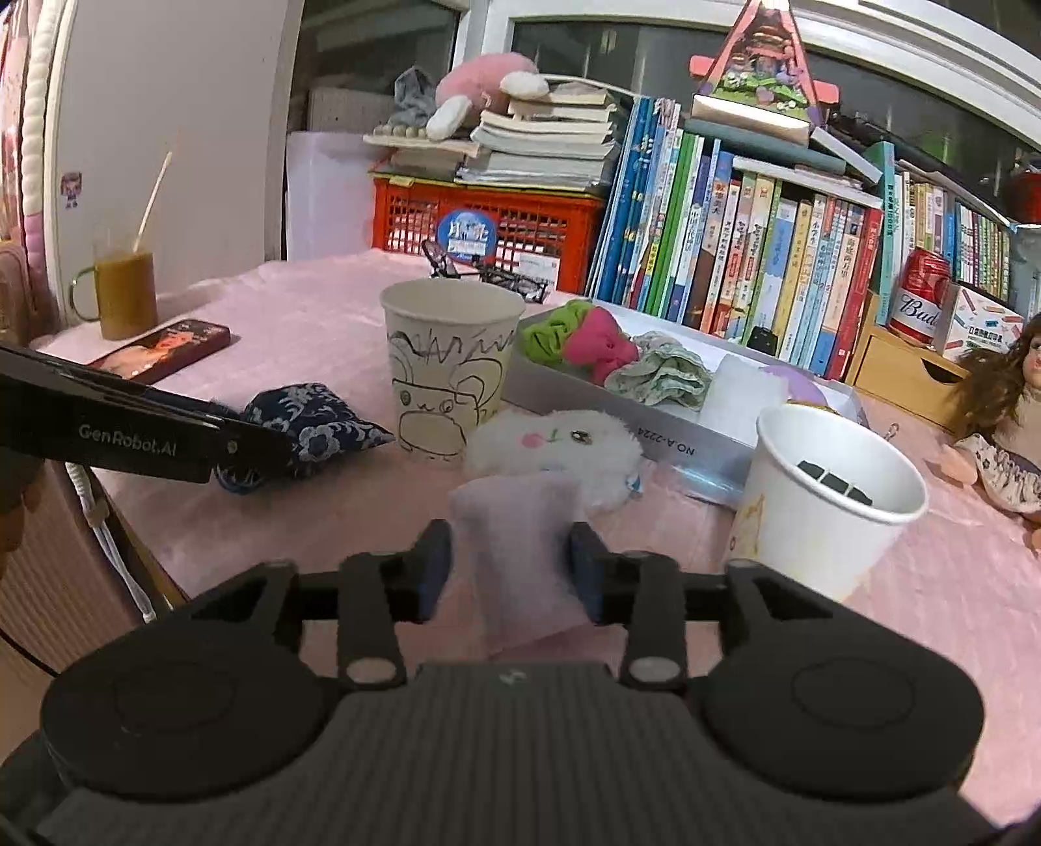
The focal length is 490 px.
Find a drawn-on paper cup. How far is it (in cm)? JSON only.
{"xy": [449, 371], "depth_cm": 22.8}
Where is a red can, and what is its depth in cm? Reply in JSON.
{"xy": [921, 293], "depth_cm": 40.1}
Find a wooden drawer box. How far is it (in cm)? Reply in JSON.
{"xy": [905, 365], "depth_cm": 44.6}
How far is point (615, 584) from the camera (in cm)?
8.9
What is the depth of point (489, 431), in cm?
23.4
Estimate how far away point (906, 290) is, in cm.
42.0
